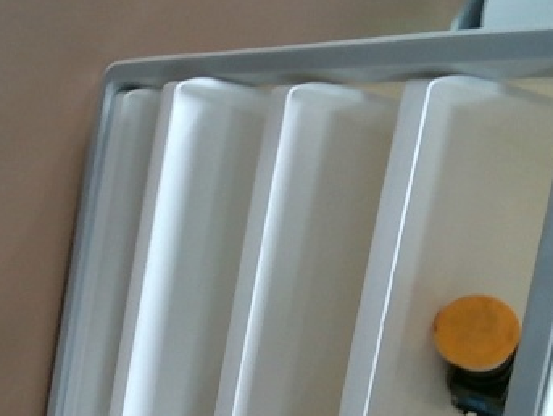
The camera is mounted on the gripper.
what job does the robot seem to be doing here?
It seems to be picking or sorting parts from a divided tray.
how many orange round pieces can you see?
There is one orange round piece.
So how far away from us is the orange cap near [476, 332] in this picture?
0.293 meters
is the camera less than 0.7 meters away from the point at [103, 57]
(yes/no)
yes
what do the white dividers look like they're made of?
They look like smooth molded plastic.
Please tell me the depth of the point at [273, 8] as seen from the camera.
0.516 meters
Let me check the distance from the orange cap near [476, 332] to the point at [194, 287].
0.153 meters
